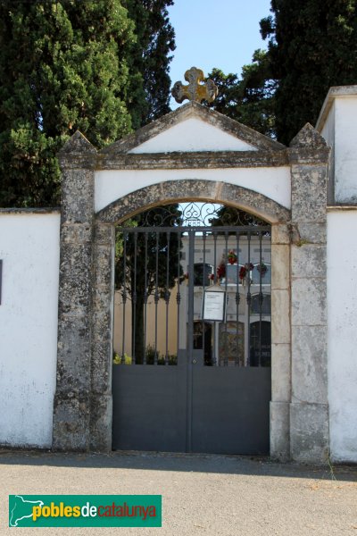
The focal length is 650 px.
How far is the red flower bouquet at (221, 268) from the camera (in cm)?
862.5
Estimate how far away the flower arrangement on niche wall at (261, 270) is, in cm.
723.8
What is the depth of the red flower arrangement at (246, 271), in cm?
854.7
